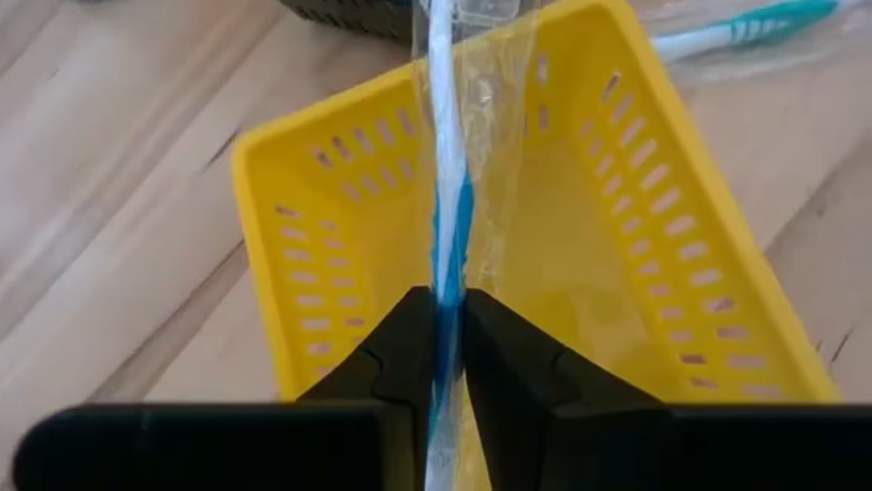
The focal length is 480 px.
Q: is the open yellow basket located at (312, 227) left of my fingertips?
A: yep
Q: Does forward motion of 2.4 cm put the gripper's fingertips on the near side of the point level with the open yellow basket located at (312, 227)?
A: yep
